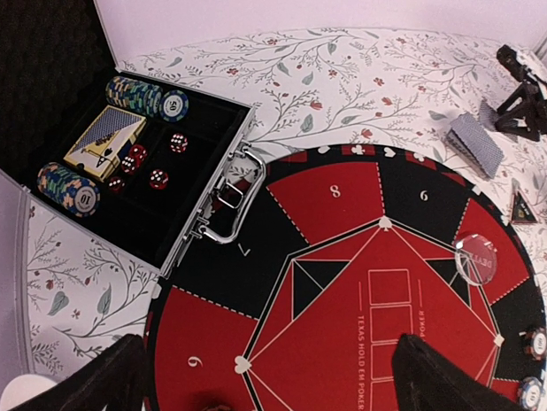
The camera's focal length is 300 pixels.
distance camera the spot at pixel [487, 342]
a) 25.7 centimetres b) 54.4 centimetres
a)
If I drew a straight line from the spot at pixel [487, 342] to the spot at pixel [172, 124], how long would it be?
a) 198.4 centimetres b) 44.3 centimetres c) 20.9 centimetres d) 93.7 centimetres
b)
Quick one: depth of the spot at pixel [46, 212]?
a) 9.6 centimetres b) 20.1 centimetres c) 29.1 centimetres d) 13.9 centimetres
c)
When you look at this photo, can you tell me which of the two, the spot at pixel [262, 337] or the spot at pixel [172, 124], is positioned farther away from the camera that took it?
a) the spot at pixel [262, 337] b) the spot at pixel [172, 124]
b)
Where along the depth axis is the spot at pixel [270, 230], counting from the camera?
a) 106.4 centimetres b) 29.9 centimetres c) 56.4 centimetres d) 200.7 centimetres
b)
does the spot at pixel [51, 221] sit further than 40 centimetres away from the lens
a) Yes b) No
b)
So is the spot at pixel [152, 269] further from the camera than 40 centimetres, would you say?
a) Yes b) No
b)
